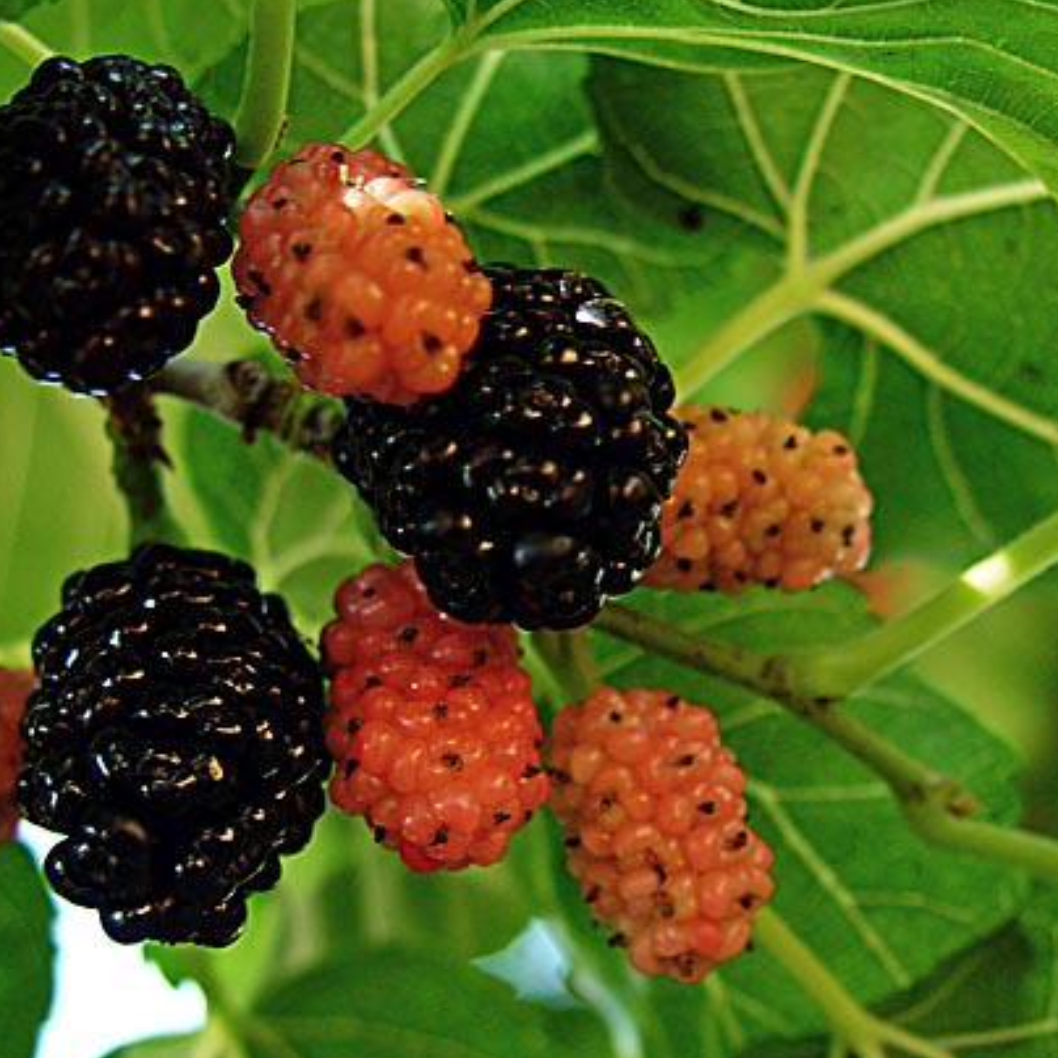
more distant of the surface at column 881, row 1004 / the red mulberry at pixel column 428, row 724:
surface at column 881, row 1004
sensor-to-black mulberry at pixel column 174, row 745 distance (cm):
18
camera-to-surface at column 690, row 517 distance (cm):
20
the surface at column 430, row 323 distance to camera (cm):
17
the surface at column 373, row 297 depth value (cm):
17
